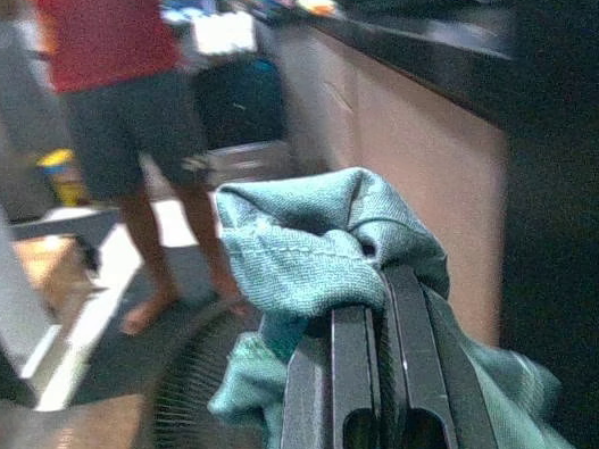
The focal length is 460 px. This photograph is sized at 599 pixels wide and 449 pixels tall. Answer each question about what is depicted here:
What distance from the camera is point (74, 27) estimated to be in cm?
103.9

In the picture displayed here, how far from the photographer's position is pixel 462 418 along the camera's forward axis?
2.61 inches

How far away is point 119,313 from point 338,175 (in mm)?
1485

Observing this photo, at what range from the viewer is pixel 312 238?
0.311 ft

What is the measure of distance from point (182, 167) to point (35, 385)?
0.660 metres

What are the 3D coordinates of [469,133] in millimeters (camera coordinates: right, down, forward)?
(178, -95, 469)

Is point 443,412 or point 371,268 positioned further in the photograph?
point 371,268

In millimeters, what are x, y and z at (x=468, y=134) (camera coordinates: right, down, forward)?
(179, -95, 473)

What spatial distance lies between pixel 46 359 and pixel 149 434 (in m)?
0.900

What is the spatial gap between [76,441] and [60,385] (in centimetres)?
20.8

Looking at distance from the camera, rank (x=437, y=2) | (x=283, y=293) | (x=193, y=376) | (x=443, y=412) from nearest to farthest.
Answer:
(x=443, y=412) < (x=283, y=293) < (x=193, y=376) < (x=437, y=2)

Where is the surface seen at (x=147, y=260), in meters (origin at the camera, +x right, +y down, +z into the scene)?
(-0.451, 0.107, 1.395)

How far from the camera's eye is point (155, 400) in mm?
514

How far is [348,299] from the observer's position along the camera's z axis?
0.273 feet

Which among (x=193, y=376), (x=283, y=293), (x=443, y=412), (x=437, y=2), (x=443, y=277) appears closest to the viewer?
(x=443, y=412)

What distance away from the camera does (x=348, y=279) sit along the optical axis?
0.279 feet

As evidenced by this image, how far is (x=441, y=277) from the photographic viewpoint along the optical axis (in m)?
0.123

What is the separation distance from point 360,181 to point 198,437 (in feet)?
1.563

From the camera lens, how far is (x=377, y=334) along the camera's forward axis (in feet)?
0.267

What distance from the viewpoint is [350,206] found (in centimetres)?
11.4

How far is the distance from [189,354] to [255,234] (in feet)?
1.438

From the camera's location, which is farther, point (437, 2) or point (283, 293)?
point (437, 2)
